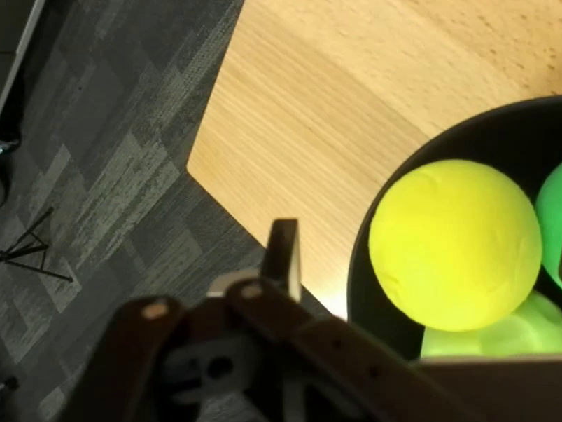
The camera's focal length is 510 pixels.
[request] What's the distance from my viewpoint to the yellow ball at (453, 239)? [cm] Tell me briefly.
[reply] Measured from the camera, the yellow ball at (453, 239) is 16 cm away.
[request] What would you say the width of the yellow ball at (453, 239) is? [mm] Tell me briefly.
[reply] To grasp the yellow ball at (453, 239), the gripper must open about 57 mm.
